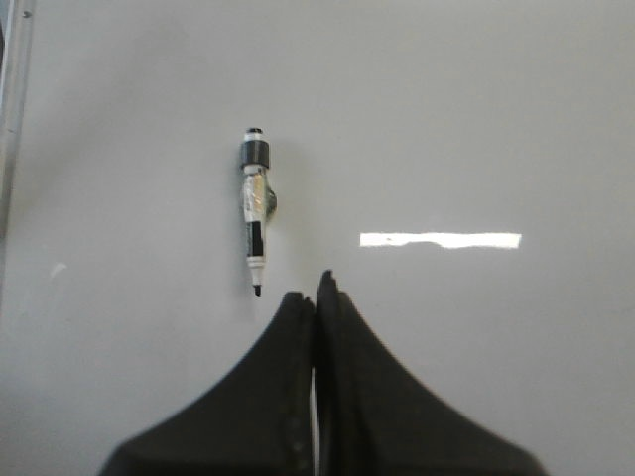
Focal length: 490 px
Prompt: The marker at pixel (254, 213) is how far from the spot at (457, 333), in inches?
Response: 7.5 in

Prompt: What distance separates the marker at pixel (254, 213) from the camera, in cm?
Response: 38.3 cm

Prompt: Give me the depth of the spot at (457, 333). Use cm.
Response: 39.4 cm

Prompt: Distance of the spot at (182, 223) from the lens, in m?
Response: 0.409 m

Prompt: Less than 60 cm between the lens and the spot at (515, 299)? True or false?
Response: true

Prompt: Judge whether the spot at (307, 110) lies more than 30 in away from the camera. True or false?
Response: false

